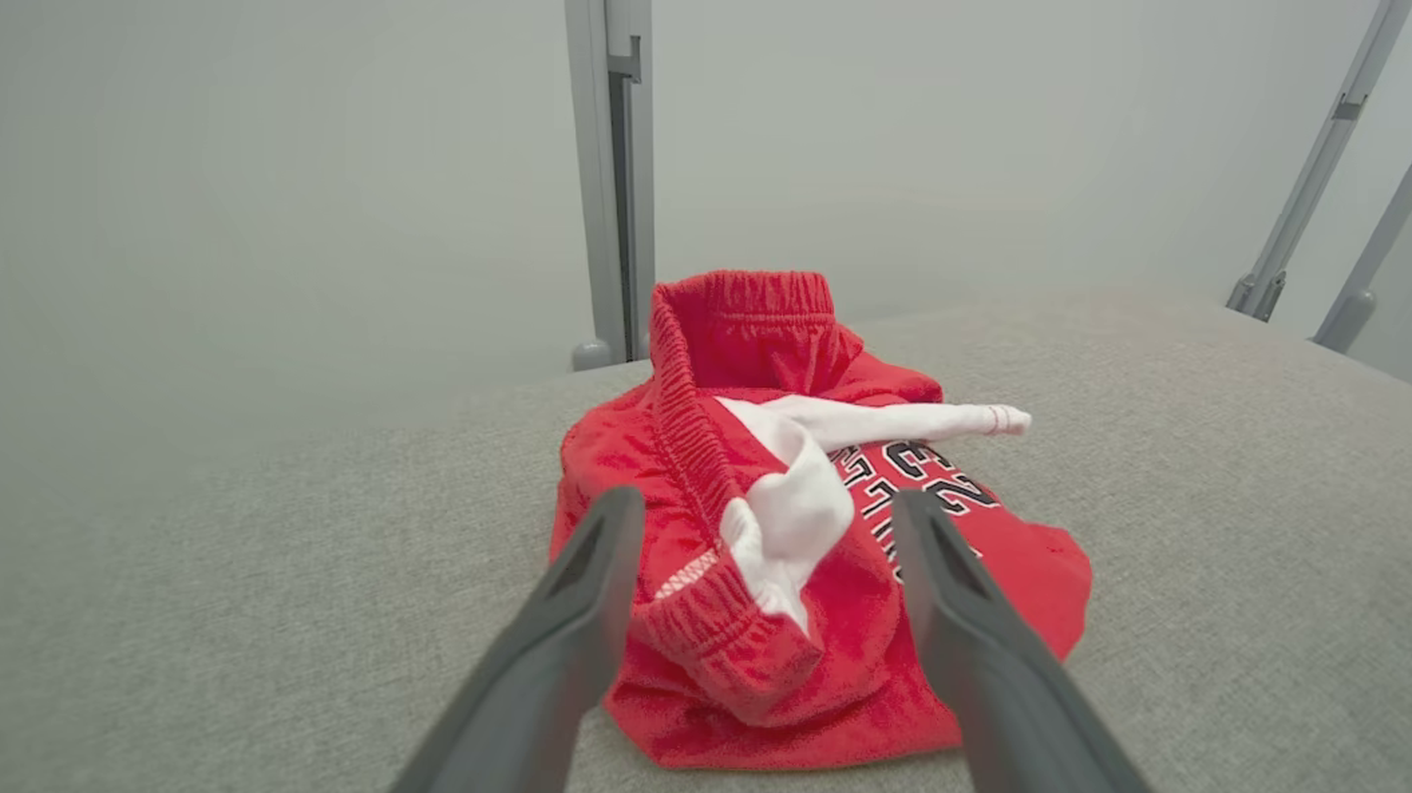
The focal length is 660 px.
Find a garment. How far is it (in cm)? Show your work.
Pixel: (768, 436)
Endpoints: (715, 274), (892, 756)
Size in the image = √((892 - 715)² + (756 - 274)²) = 513 px
Actual size ≈ 14.9 cm
Depth = focal length · actual size / size in the image = 660 · 14.9 / 513 = 19.2 cm
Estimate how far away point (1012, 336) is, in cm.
43.6
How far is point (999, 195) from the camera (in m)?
0.768
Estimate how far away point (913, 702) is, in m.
0.173
